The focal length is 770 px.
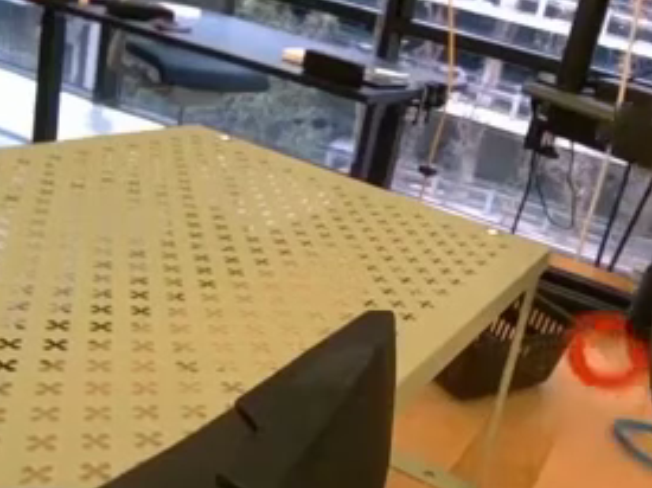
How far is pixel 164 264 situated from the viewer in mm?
289

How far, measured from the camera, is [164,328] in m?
0.25

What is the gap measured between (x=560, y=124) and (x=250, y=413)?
3.593 ft

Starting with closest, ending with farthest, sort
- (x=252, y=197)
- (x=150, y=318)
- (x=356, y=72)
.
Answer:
1. (x=150, y=318)
2. (x=252, y=197)
3. (x=356, y=72)

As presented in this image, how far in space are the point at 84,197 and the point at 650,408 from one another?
17.35 inches

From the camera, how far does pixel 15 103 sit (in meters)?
3.81

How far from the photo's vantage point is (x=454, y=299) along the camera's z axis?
0.30 meters

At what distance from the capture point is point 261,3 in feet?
12.01

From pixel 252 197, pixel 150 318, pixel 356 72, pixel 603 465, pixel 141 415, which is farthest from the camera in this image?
pixel 356 72

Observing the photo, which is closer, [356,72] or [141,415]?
[141,415]

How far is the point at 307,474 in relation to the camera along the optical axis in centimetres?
6.6

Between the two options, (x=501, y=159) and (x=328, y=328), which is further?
(x=501, y=159)

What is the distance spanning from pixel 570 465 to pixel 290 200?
0.840 feet

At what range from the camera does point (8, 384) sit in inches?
8.16

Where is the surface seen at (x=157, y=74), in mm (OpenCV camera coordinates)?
(-641, -665, 3109)

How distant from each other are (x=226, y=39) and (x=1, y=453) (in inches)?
88.36

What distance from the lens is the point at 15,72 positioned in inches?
163.11

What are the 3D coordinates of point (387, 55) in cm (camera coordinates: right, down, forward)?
(28.9, -86.5, 349.2)

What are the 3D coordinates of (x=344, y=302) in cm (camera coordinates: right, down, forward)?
(0.8, 2.1, 28.3)

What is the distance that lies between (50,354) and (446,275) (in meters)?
0.16

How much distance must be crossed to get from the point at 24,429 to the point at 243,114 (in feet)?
11.11

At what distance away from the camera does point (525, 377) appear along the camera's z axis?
0.55m
